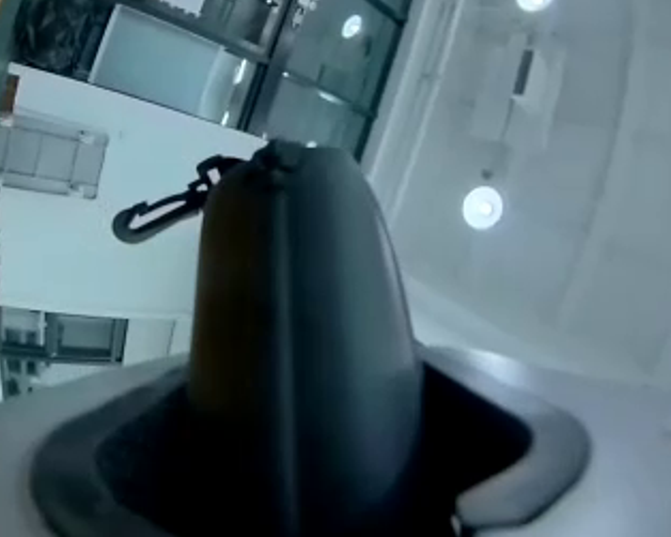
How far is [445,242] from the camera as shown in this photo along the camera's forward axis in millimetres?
4091

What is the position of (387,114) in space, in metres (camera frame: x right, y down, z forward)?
(0.744, -2.046, 3.983)

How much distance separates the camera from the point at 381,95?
4.121m

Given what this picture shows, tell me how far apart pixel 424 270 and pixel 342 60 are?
296.8cm

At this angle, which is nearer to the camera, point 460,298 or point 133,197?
point 133,197

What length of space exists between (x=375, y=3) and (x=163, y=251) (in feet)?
13.473

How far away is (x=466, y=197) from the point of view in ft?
12.445

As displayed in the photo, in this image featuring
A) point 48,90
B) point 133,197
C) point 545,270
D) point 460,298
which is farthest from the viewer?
point 460,298

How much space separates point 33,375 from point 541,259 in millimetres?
5907

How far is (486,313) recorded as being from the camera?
3733 mm

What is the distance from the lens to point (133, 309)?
3.032 meters

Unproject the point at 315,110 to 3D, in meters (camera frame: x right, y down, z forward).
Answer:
(-0.234, -1.964, 3.668)

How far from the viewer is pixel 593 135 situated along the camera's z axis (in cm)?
281.8

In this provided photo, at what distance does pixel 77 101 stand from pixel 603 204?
16.714 feet

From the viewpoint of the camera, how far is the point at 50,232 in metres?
2.205

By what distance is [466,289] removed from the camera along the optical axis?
3.906m
